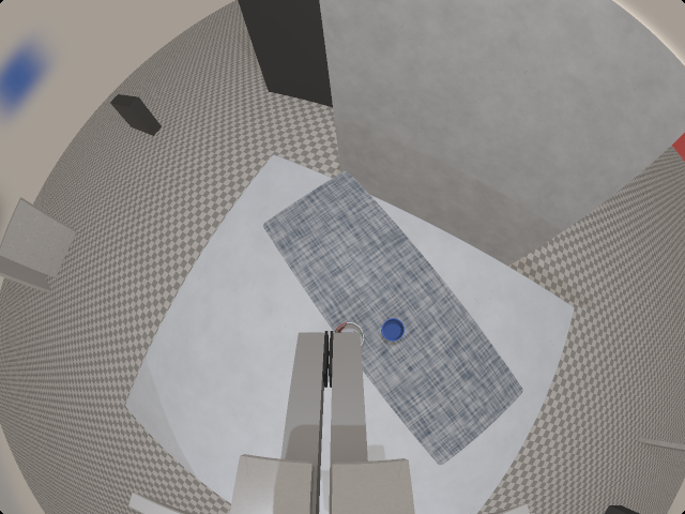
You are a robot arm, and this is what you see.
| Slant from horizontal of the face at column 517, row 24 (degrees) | 90 |
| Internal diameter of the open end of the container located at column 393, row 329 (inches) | 1.4 |
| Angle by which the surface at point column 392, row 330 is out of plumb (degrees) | 90 |
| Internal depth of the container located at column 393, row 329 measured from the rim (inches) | 0.9 |
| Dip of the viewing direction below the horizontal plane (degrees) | 71 |
